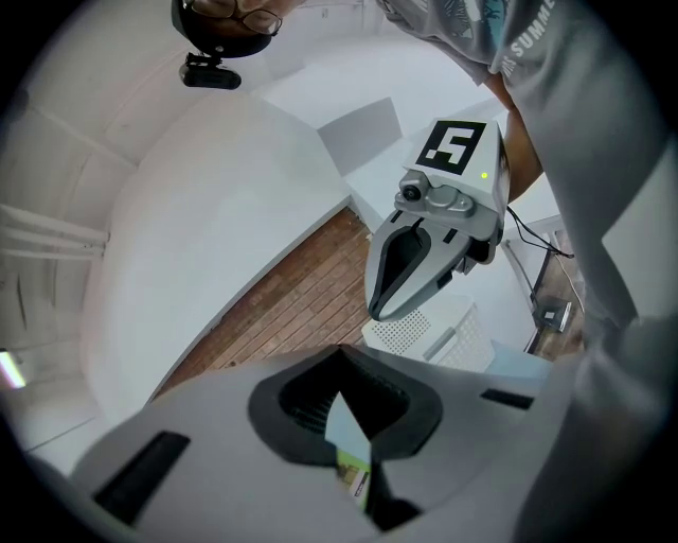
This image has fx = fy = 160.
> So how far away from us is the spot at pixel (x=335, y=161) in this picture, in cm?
Estimated at 54.7 centimeters.
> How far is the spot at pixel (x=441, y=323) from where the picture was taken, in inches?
Estimated at 22.7 inches.
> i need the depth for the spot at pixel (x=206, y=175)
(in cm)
I'd say 62.6 centimeters.
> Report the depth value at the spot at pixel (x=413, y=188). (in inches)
4.9 inches, roughly.
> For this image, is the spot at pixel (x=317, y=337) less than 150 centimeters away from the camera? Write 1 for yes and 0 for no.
1
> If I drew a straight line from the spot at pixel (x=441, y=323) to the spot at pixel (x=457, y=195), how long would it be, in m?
Around 0.639 meters, point to point.
